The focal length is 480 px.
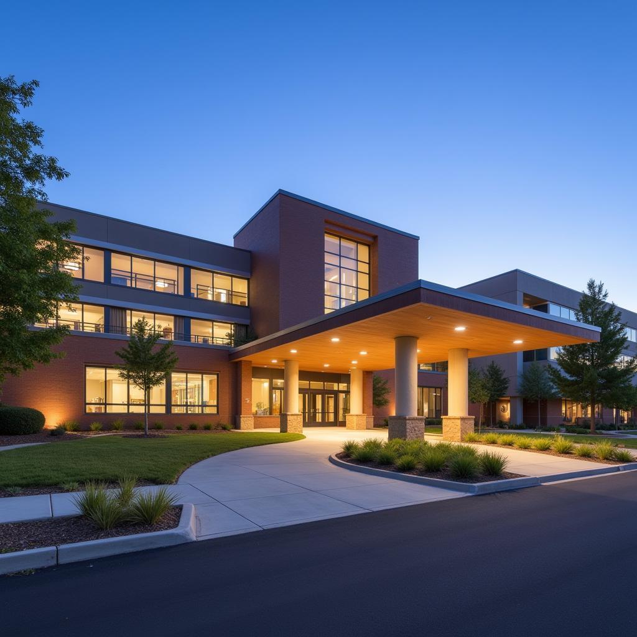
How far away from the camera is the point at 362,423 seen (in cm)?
3288

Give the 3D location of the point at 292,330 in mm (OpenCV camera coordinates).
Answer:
(-1188, 530, 22141)

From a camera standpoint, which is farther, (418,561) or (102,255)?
(102,255)

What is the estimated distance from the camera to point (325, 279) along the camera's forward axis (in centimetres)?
3706

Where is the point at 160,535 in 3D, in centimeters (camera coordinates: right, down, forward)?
(-208, 285, 633)

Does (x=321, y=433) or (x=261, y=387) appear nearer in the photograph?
(x=321, y=433)

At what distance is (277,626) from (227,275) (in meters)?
33.3

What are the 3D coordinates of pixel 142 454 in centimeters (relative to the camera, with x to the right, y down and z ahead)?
(-530, 410, 1452)

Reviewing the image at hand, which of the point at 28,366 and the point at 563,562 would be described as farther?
the point at 28,366

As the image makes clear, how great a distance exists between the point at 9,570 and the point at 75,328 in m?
26.4

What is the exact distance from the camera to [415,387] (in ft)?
66.3

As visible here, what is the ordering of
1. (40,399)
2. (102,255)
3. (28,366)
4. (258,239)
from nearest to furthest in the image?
(28,366) < (40,399) < (102,255) < (258,239)

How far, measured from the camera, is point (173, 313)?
32.7 meters

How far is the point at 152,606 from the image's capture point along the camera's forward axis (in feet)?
15.0

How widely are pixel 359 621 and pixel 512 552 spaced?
2895 mm

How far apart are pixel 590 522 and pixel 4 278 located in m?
10.9

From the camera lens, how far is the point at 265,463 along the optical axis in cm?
1391

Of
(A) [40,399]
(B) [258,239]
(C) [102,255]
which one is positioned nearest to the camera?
(A) [40,399]

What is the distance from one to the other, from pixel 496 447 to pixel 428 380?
25223 mm

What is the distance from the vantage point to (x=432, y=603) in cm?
462

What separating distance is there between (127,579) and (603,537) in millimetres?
6452

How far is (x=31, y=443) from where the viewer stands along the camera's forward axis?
19.0m

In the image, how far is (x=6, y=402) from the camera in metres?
24.7
